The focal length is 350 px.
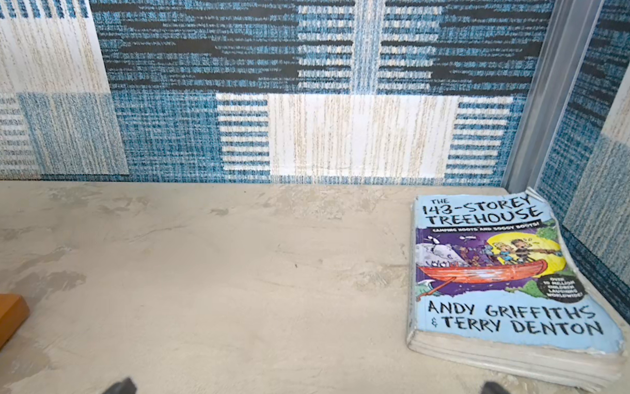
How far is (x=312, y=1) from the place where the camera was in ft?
1.377

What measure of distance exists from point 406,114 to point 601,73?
0.680 feet

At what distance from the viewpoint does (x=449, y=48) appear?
43.8cm

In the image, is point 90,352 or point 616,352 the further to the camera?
point 90,352

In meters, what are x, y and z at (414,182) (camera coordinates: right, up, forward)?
(0.146, 0.019, 0.515)

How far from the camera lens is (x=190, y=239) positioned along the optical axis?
365 millimetres

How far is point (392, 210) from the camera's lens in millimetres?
421

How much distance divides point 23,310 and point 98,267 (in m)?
0.067

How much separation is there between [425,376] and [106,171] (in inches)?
19.37

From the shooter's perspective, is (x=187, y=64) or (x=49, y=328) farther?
(x=187, y=64)

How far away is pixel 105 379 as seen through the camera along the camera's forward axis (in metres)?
0.232

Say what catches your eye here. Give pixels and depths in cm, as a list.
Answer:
- book (506,277): 28.8 cm

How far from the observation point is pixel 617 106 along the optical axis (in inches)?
14.52

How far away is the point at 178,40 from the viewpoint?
1.434 ft

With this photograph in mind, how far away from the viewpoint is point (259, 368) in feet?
0.800

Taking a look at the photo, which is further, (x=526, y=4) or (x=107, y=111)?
(x=107, y=111)

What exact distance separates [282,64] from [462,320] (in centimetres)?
34.4

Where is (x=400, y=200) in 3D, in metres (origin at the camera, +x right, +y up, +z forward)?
(0.107, -0.004, 0.439)
